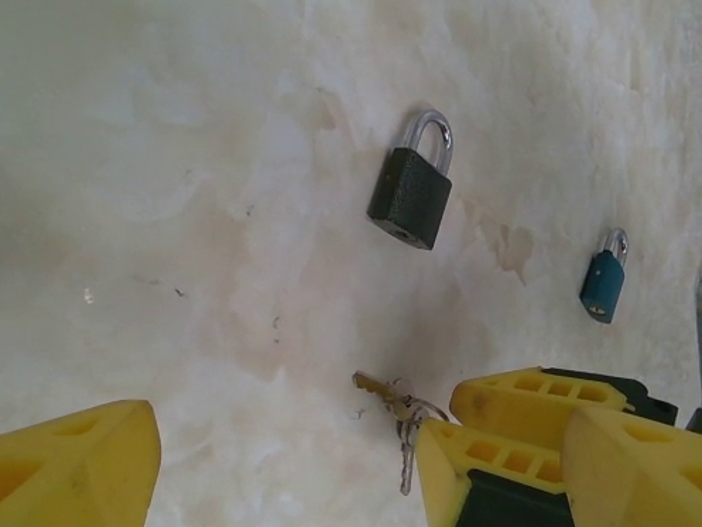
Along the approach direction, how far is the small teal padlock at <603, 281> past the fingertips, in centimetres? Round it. 24
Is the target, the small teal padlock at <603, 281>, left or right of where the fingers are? right
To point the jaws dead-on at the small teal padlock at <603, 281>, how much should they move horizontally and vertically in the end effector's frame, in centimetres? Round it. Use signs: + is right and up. (16, -11)
